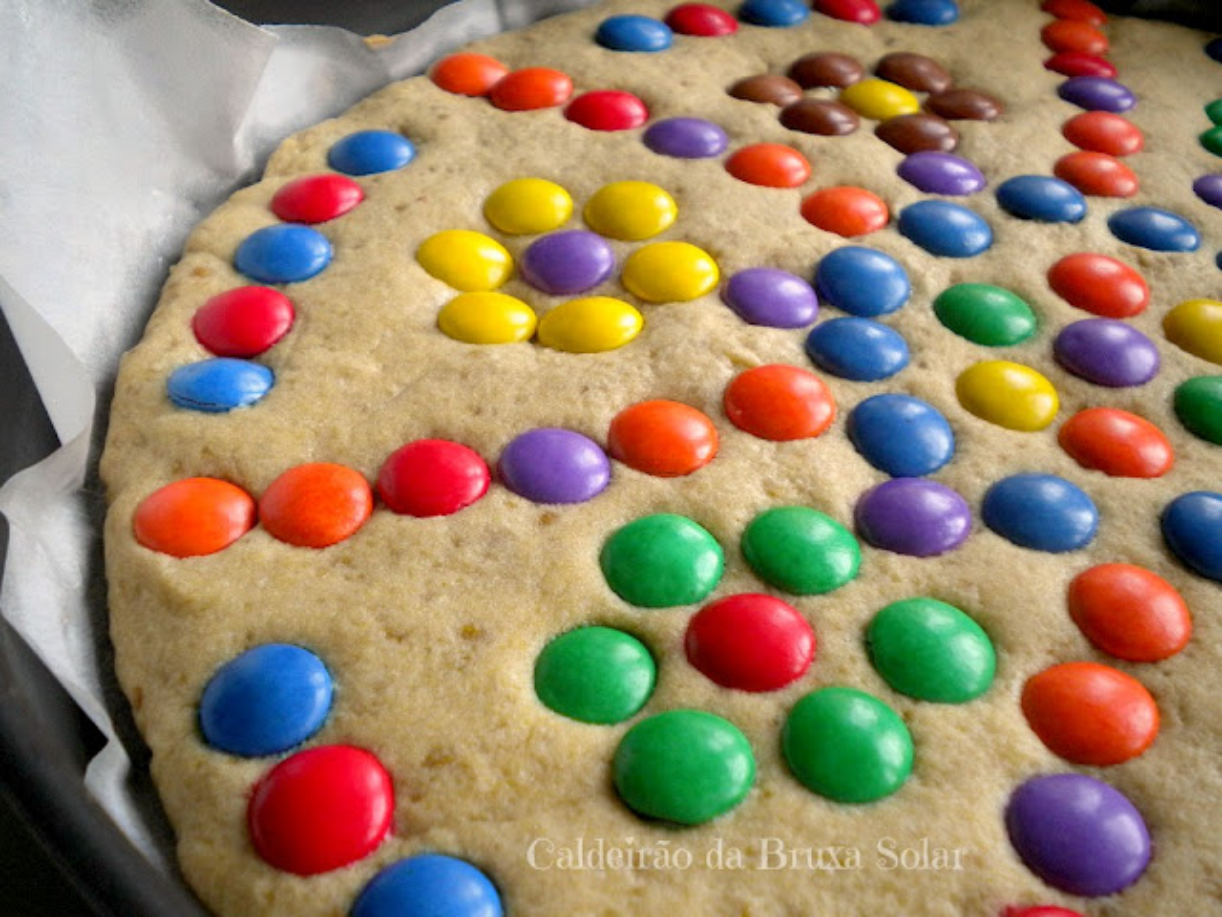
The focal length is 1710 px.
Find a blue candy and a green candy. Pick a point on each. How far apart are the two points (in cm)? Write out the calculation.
Blue candy: pixel (266, 700), depth: about 17.4 cm
Green candy: pixel (800, 551), depth: about 18.6 cm
Offset in the image plane: about 5.8 cm
Depth offset = 18.6 - 17.4 = 1.2 cm
Straight-line distance = sqrt(offset in the image plane^2 + depth offset^2) = sqrt(5.8^2 + 1.2^2) = 5.9 cm
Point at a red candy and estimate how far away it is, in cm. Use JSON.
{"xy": [321, 809], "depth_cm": 16.6}
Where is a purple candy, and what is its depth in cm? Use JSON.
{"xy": [1077, 833], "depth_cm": 16.4}
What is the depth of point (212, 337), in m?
0.22
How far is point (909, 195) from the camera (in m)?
0.24
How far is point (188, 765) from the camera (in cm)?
17.4
